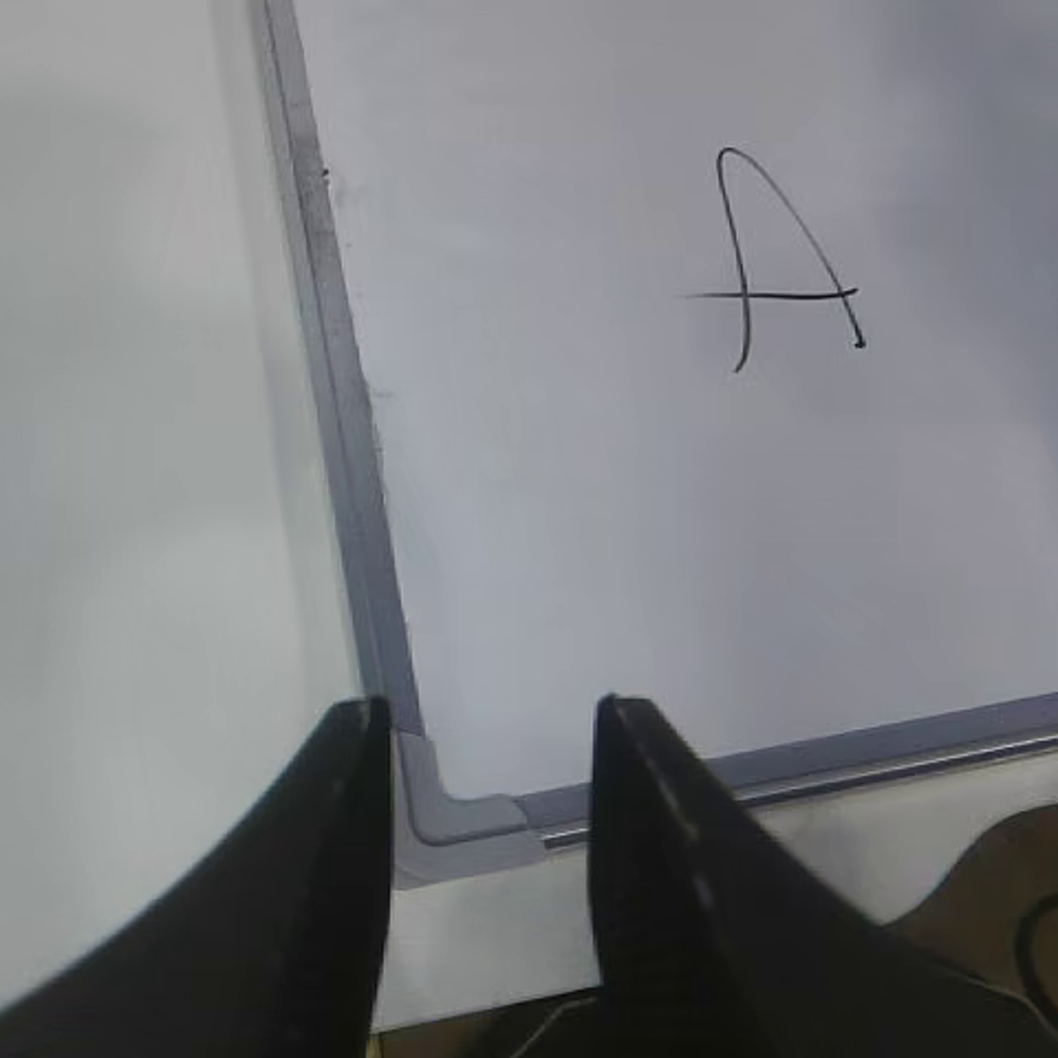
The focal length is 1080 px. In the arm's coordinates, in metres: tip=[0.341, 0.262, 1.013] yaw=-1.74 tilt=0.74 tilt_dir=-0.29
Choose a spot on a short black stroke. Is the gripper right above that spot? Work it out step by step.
Short black stroke: at (746, 296)
Spot straight below the gripper: (398, 862)
Gap right in the picture ≈ 0.120 m
Gap up in the picture ≈ 0.199 m
Picture right, in the arm's axes = (cos(yaw), sin(yaw)) = (cos(-1.74), sin(-1.74)) = (-0.168, -0.986)
Picture up, in the arm's axes = (-sin(yaw), cos(yaw)) = (0.986, -0.168)
Move = gap right × picture right + gap up × picture up = 0.120 × (-0.168, -0.986) + 0.199 × (0.986, -0.168) = (0.176, -0.152) m
Goal = tip + move = (0.341, 0.262) + (0.176, -0.152) = (0.517, 0.110) m
Distance to move = √(0.176² + (-0.152)²) = 0.233 m
Lined up (within 0.02 m)? 0.233 ≥ 0.02, so no
